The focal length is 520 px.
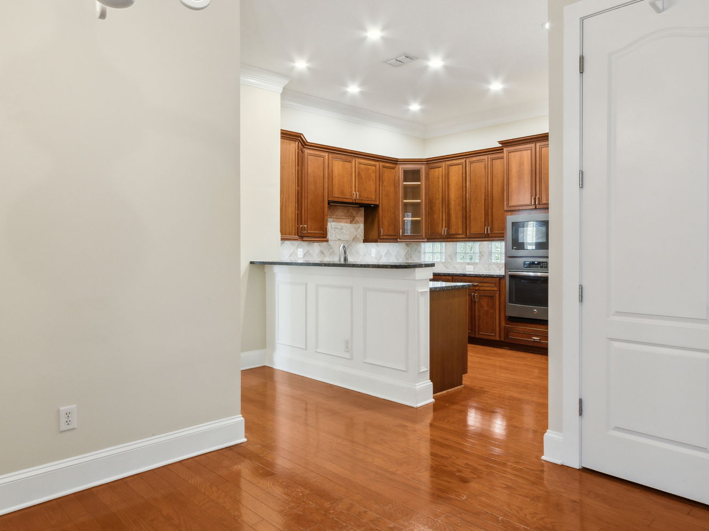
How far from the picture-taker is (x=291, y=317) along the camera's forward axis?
4.94 meters

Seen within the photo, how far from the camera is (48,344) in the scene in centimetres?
248

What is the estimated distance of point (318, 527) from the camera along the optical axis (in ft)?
7.11

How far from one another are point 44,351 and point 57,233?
55cm

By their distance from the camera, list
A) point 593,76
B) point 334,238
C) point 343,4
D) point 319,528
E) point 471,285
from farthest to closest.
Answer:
1. point 334,238
2. point 471,285
3. point 343,4
4. point 593,76
5. point 319,528

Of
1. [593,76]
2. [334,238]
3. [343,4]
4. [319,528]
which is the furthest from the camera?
[334,238]

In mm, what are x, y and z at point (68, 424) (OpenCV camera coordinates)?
(-1352, 756, 2535)

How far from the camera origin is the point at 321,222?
6.08 m

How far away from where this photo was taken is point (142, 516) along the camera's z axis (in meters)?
2.31

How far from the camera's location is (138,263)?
276 centimetres

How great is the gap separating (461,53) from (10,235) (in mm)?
3776

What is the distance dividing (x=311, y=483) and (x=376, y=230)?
15.4ft

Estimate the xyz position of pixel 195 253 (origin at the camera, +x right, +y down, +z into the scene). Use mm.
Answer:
(-894, -69, 2981)

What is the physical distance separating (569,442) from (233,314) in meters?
2.04

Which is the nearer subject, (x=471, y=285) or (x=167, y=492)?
(x=167, y=492)

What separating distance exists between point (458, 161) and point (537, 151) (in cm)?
117

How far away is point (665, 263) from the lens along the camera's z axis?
7.69ft

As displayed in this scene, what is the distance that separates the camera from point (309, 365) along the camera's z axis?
4.73 m

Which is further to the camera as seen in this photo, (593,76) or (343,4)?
(343,4)

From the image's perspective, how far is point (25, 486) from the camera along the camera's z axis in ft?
7.89

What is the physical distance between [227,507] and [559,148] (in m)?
2.43

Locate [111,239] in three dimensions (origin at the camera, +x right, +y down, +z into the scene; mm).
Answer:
(-1215, -129, 2667)
